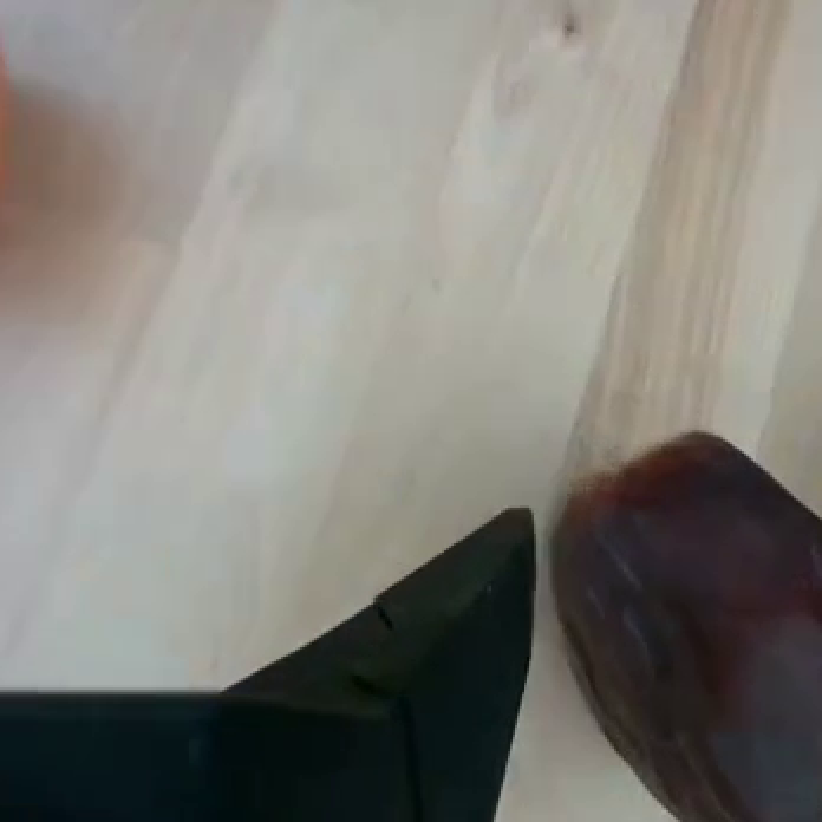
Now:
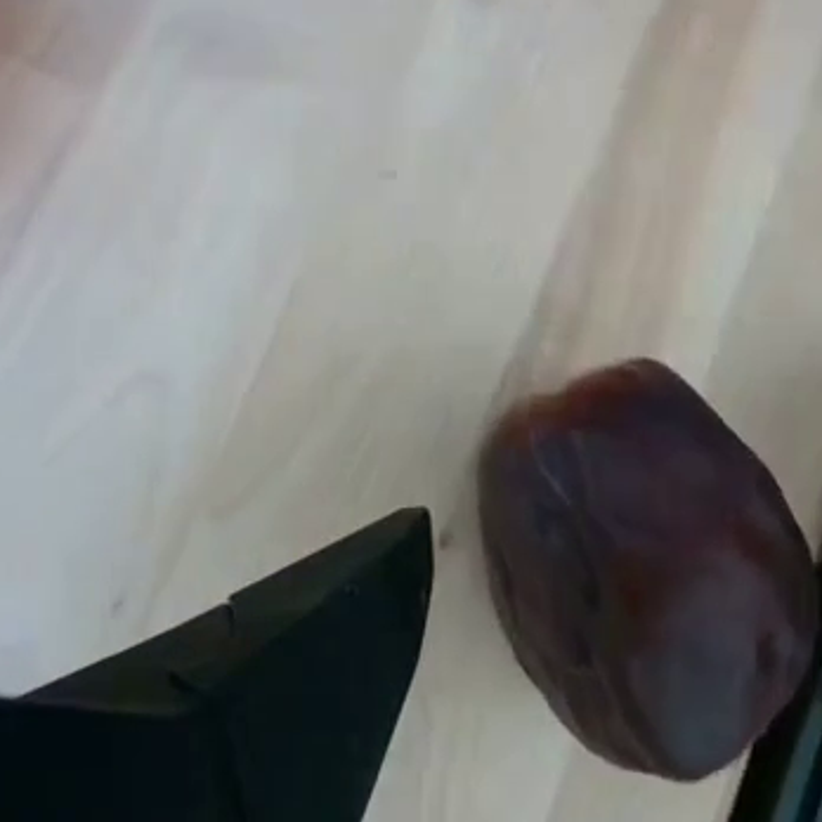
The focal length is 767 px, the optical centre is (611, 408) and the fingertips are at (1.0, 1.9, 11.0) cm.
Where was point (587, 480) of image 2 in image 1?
[652, 561]
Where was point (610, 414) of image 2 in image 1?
[668, 493]
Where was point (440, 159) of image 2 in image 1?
[483, 264]
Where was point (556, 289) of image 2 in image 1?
[606, 368]
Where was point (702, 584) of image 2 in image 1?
[774, 651]
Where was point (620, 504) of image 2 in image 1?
[685, 581]
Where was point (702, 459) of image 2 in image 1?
[761, 529]
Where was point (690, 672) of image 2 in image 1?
[771, 737]
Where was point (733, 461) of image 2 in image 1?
[792, 527]
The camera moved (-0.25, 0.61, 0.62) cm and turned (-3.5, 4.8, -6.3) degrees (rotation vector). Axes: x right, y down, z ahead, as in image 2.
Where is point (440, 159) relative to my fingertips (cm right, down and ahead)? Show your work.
Same point in image 1: (483, 264)
Lens distortion: small
With the camera's turn undone = (483, 264) rotated by (3.5, -4.8, 6.3) degrees = (434, 195)
Parallax in y = 195 - 159 = 36 px
Pixels from centre = 195 - 408 = -213 px
Depth = (focal length * move down - pixels from centre * move ahead) / parallax = (767 * 0.61 - (-213) * 0.62) / 36 = (467.87 - (-132.06)) / 36 = 599.93 / 36 = 16.7 cm
Right of the camera = (x - centre x) * depth / focal length = (440 - 611) * 16.7 / 767 = -3.7 cm
Down from the camera = (y - centre y) * depth / focal length = (159 - 408) * 16.7 / 767 = -5.4 cm
Offset = (right, down, depth) - fingertips = (-3.7, -5.4, 16.7) - (1.0, 1.9, 11.0) = (-4.7, -7.3, 5.7) cm
Between the fingers? no
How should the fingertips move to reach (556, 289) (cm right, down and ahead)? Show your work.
Same point in image 1: (606, 368)
Lens distortion: small
With the camera's turn undone = (606, 368) rotated by (3.5, -4.8, 6.3) degrees = (549, 317)
Parallax in y = 317 - 289 = 28 px
Pixels from centre = 317 - 408 = -91 px
Depth = (focal length * move down - pixels from centre * move ahead) / parallax = (767 * 0.61 - (-91) * 0.62) / 28 = (467.87 - (-56.42)) / 28 = 524.29 / 28 = 18.7 cm
Right of the camera = (x - centre x) * depth / focal length = (556 - 611) * 18.7 / 767 = -1.3 cm
Down from the camera = (y - centre y) * depth / focal length = (289 - 408) * 18.7 / 767 = -2.9 cm
Offset = (right, down, depth) - fingertips = (-1.3, -2.9, 18.7) - (1.0, 1.9, 11.0) = (-2.3, -4.8, 7.7) cm
Between the fingers? no
